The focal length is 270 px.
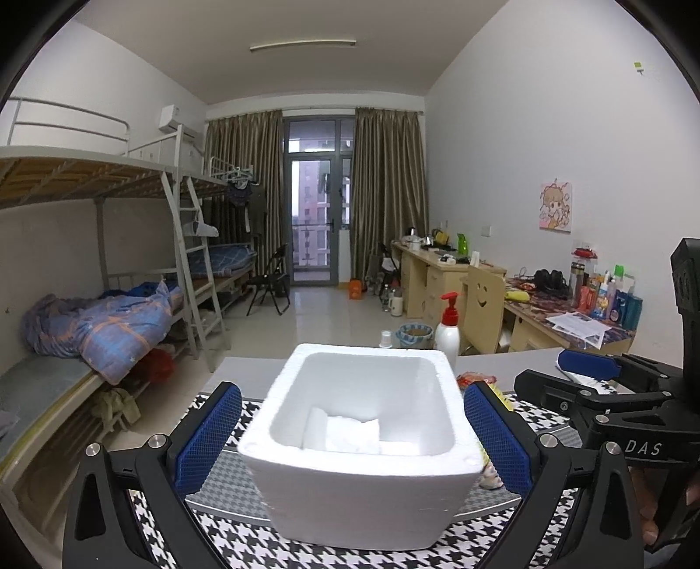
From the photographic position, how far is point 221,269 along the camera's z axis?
2.83 meters

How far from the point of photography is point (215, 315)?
202.6 centimetres

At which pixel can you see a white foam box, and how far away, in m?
[363,442], 0.282 m

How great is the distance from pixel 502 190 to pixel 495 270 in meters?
0.67

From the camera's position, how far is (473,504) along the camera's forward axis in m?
0.24

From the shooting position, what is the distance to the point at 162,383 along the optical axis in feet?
4.98

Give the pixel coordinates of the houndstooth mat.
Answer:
(333, 556)

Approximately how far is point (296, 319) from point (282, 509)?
104.98 inches

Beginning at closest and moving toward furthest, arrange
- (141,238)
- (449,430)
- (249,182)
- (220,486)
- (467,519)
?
(449,430)
(467,519)
(220,486)
(141,238)
(249,182)

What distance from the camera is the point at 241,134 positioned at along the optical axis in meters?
3.14

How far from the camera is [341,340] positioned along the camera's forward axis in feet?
7.72

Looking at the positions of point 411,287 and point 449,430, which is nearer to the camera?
point 449,430

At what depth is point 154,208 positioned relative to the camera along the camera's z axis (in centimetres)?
232.6

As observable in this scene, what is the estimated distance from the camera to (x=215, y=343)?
7.131ft

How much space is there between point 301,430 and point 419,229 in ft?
12.40

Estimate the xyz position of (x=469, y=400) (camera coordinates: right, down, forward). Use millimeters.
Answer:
(50, 41, 103)

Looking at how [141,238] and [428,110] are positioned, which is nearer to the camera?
[141,238]

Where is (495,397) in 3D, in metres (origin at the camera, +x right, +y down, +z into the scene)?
(0.056, 0.036, 0.090)

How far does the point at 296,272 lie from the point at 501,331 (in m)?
3.38
